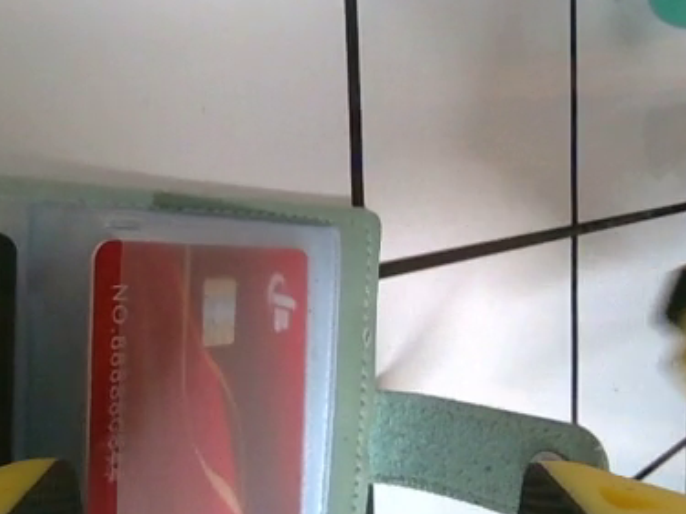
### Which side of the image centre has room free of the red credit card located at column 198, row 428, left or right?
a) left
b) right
b

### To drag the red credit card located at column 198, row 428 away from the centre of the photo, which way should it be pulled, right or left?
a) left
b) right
a

